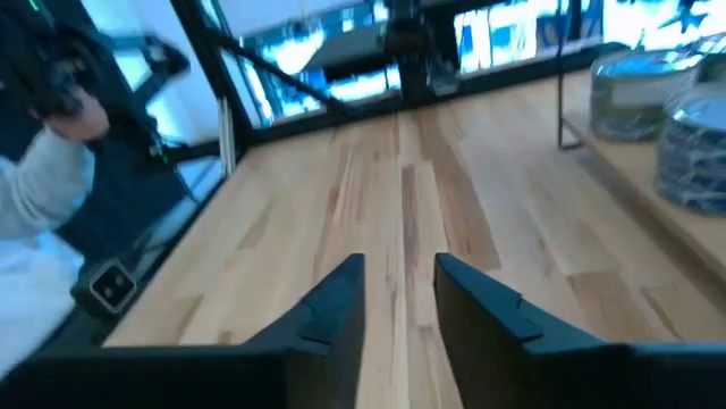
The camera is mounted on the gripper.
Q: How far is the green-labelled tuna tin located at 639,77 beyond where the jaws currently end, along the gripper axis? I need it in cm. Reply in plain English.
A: Along where the gripper points, the separation between its tips and the green-labelled tuna tin located at 639,77 is 24.7 centimetres.
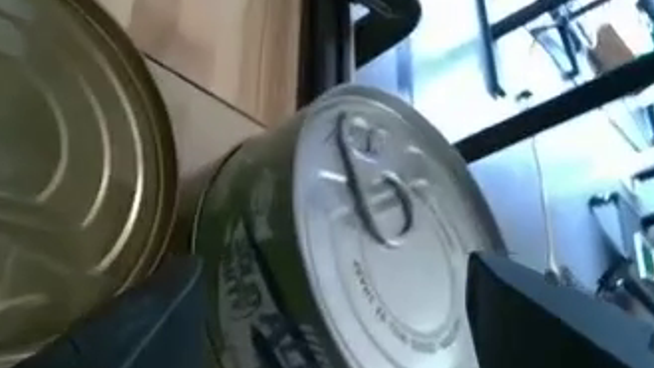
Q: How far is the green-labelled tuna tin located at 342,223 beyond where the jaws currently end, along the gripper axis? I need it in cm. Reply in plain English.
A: Along where the gripper points, the separation between its tips and the green-labelled tuna tin located at 342,223 is 2.0 centimetres.
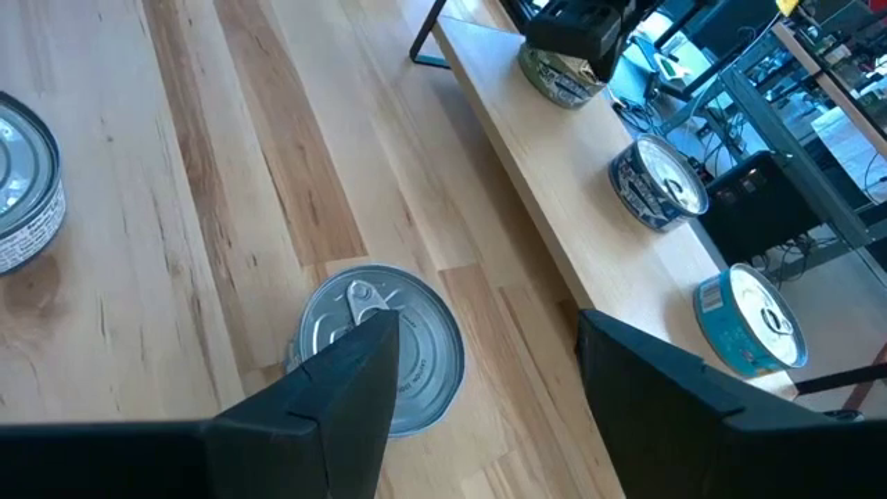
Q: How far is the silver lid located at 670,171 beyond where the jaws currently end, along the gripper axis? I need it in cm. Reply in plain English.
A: Along where the gripper points, the separation between its tips and the silver lid located at 670,171 is 29.4 centimetres.
